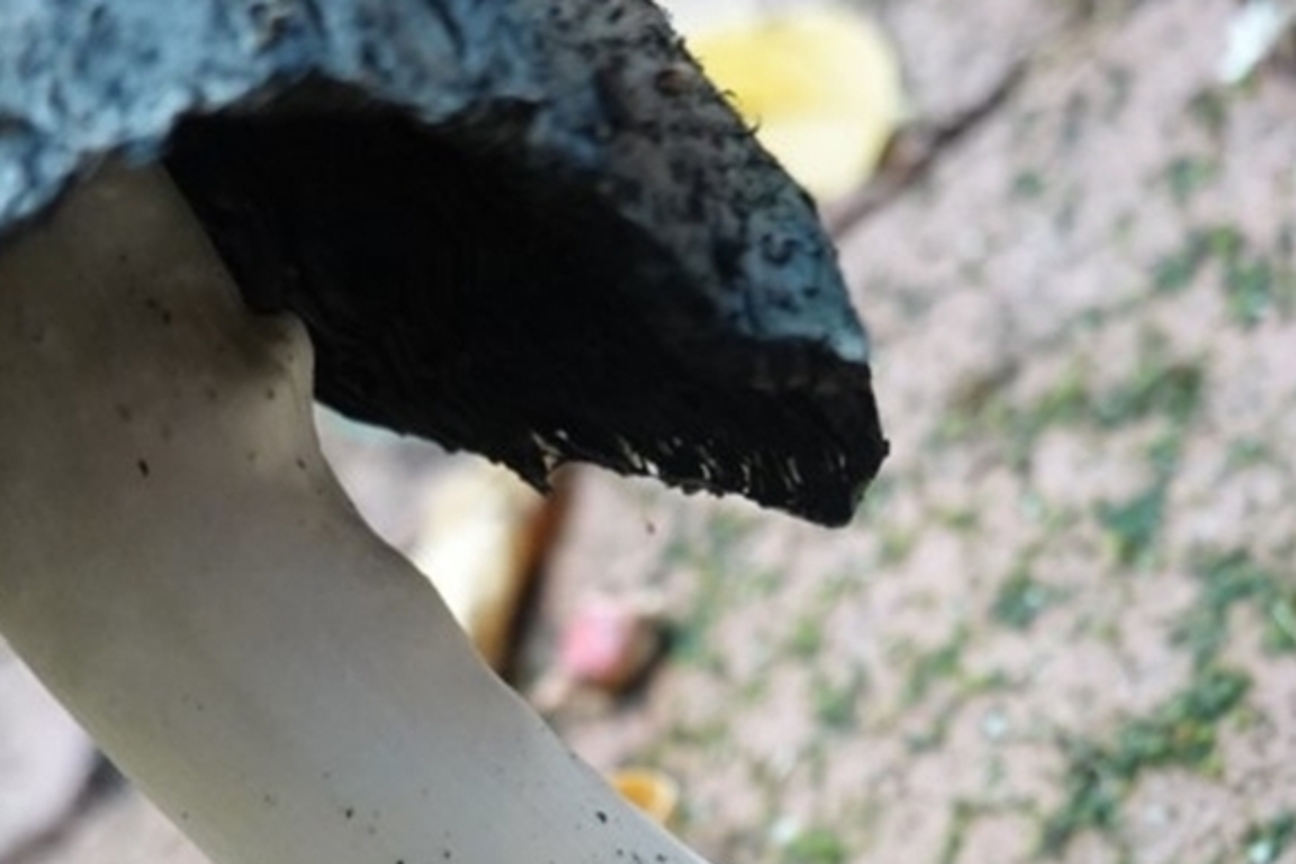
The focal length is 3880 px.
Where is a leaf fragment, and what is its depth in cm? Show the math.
Position in the image: (811, 90)
Opposite edges: (722, 25), (883, 151)
Size in pixels = √((883 − 722)² + (151 − 25)²) = 204 px
Real size ≈ 2.3 cm
Depth = focal length × real size ÷ size in pixels = 3880 × 2.3 ÷ 204 = 43.7 cm
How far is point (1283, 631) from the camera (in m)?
0.36
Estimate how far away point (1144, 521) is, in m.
0.38
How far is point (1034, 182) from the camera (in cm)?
41.4
